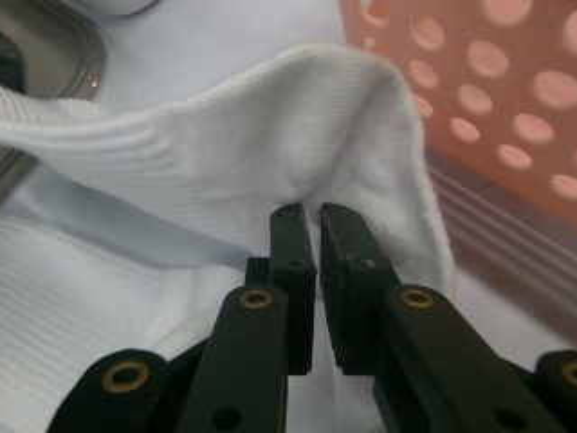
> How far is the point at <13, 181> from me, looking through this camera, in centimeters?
17.5 centimeters or so.
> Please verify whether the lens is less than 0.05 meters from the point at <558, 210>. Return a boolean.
false
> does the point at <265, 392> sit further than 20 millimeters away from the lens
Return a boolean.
true
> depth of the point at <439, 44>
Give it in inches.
It's about 3.5 inches away.
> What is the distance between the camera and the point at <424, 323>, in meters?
It's 0.065 meters away.
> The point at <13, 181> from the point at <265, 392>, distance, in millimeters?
178 millimeters
